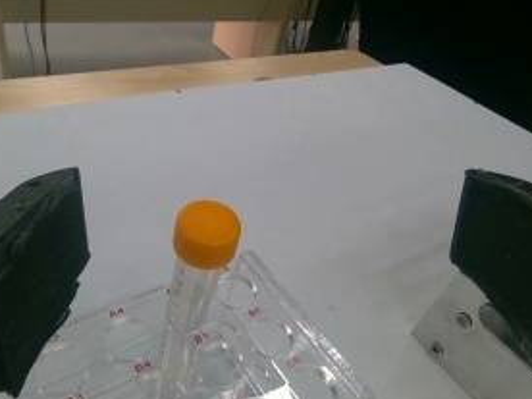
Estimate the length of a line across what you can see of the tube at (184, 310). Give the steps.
Actual span ≈ 6.4 cm
Edges: (166, 375), (215, 201)
Apparent span = √((215 − 166)² + (375 − 201)²) = 181 px
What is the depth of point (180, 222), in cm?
13.0
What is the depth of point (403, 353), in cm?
24.6
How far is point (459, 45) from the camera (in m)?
1.173
